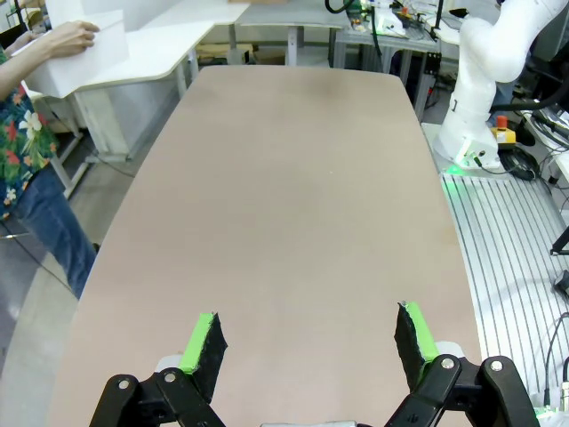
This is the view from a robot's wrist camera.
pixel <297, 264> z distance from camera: 18.7 in
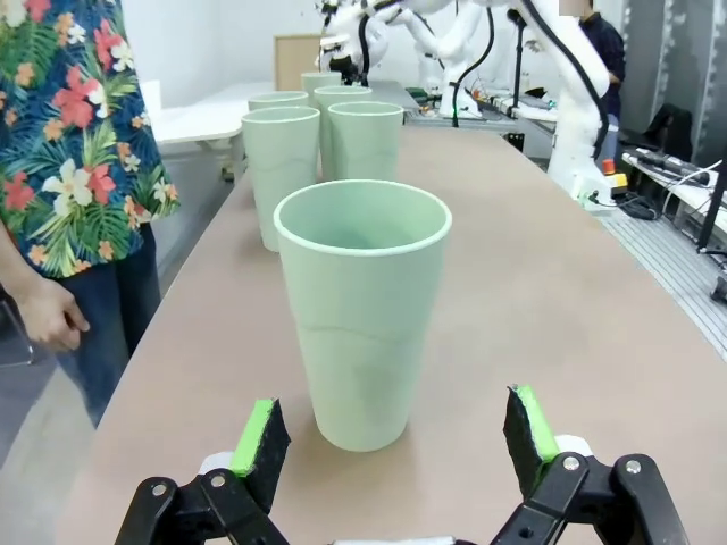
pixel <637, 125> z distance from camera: 126.1 in
